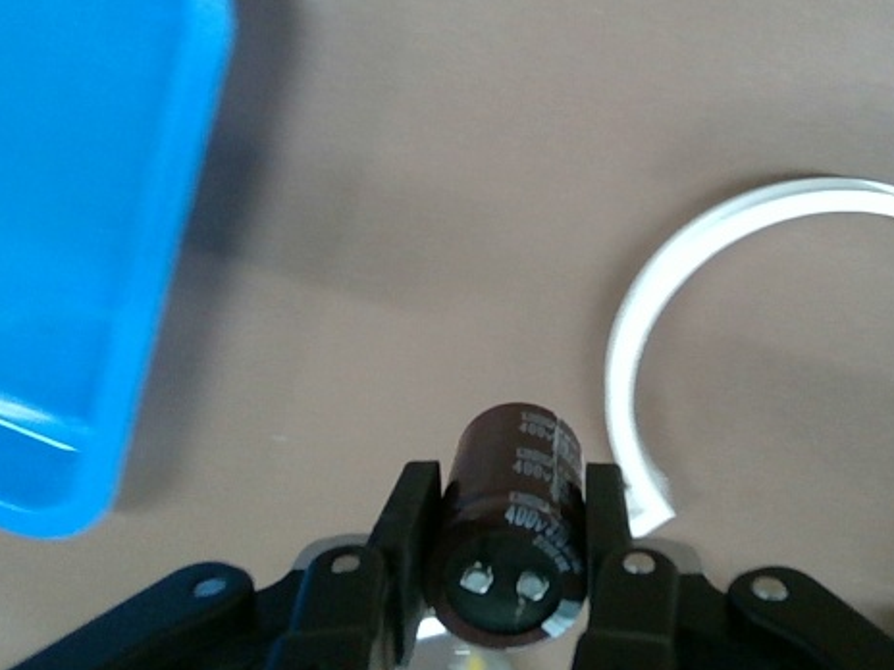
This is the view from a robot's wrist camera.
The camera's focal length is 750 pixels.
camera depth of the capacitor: 5.2 in
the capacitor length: 2.0 in
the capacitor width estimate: 1.0 in
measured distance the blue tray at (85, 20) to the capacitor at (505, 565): 10.4 in
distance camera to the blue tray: 11.0 in
